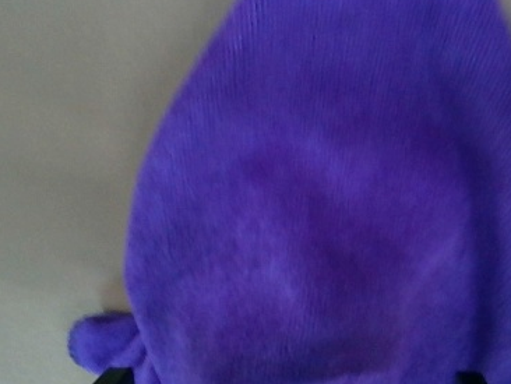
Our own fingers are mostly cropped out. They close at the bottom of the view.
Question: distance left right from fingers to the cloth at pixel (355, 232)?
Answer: About 16 millimeters to the right, I think.

